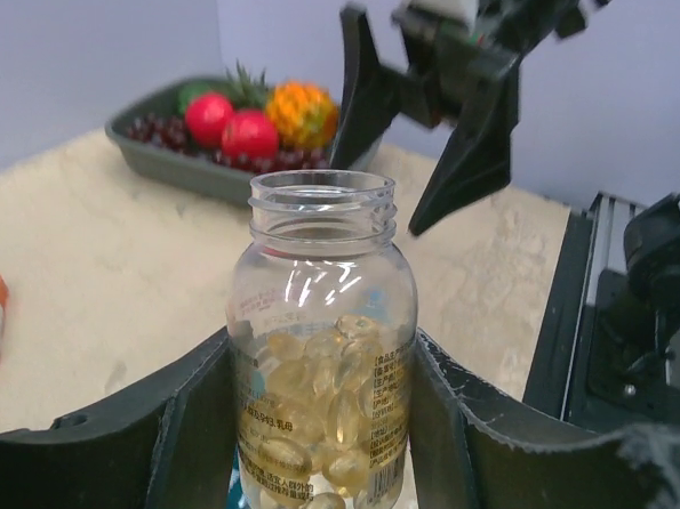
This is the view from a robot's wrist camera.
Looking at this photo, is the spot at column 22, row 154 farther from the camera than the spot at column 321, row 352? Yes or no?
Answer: yes
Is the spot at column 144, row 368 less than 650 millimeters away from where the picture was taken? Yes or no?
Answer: yes
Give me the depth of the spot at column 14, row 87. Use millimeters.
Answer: 585 millimeters
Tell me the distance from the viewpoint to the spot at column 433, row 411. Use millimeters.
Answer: 93 millimeters
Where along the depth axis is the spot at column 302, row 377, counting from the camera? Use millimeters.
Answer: 103 millimeters
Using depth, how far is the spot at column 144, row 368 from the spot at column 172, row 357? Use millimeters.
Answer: 24 millimeters
